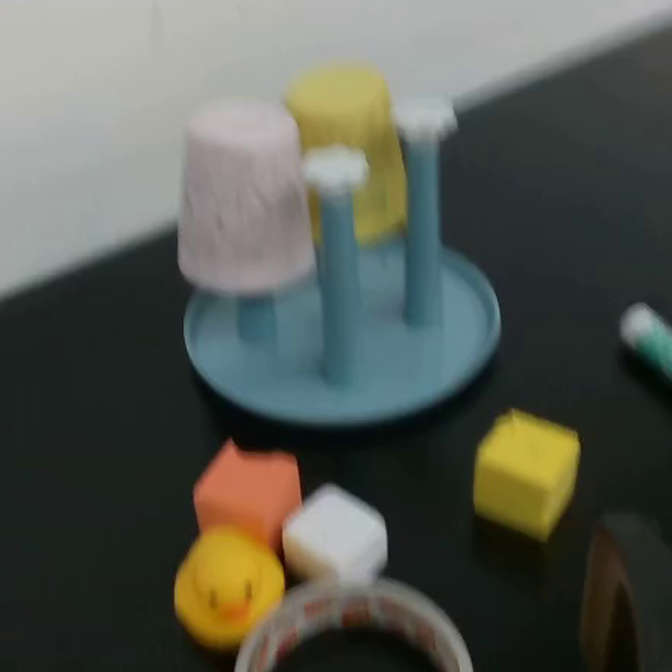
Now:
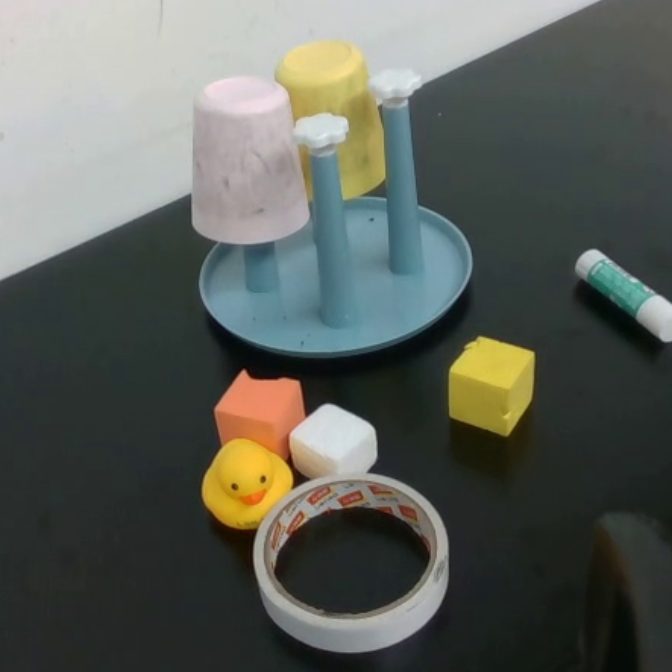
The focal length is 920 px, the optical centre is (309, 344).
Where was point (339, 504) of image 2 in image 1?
[340, 623]
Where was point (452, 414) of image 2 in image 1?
[478, 510]
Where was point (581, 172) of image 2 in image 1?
[619, 216]
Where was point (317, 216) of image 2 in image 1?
[325, 263]
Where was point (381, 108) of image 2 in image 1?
[404, 143]
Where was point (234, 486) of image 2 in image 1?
[213, 594]
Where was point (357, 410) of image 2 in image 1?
[363, 492]
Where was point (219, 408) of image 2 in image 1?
[199, 493]
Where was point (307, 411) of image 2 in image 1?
[304, 494]
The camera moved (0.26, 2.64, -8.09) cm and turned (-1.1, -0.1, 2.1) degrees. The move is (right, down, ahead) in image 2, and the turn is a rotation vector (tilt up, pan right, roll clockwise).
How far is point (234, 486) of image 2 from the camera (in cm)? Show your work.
In image 1: (213, 594)
Lens distortion: small
With the camera's turn undone = (213, 594) rotated by (1.1, 0.1, -2.1) degrees = (224, 578)
Parallax in y = 578 - 486 = 92 px
Pixels from centre = 578 - 344 = 234 px
Depth = (focal length * move down - pixels from centre * move ahead) / parallax = (920 * 2.64 - 234 * (-8.09)) / 92 = (2428.8 - (-1893.06)) / 92 = 4321.86 / 92 = 47.0 cm
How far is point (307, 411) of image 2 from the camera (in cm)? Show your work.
In image 1: (304, 494)
Lens distortion: small
With the camera's turn undone = (304, 494) rotated by (1.1, 0.1, -2.1) degrees = (311, 476)
Parallax in y = 476 - 411 = 65 px
Pixels from centre = 476 - 344 = 132 px
Depth = (focal length * move down - pixels from centre * move ahead) / parallax = (920 * 2.64 - 132 * (-8.09)) / 65 = (2428.8 - (-1067.88)) / 65 = 3496.68 / 65 = 53.8 cm
